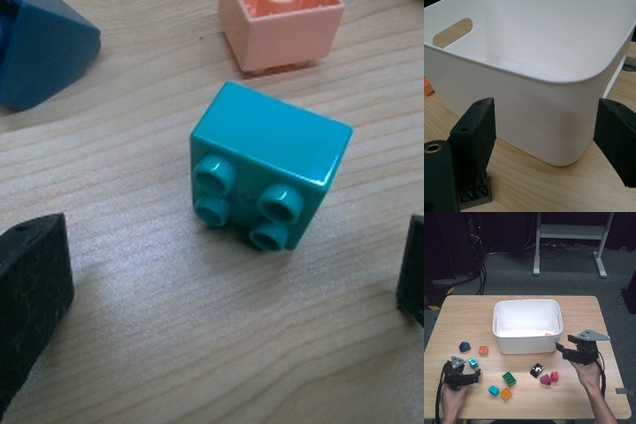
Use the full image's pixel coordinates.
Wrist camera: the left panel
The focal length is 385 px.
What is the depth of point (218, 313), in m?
0.10
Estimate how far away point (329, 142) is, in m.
0.08
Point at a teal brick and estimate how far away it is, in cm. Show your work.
Pixel: (271, 167)
Edges: (192, 141), (324, 195)
Span in the image = √((324 - 192)² + (195 - 141)²) = 143 px
Physical span ≈ 3.1 cm
Depth = focal length · physical span / span in the image = 385 · 3.1 / 143 = 8.3 cm
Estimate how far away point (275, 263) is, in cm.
10.4
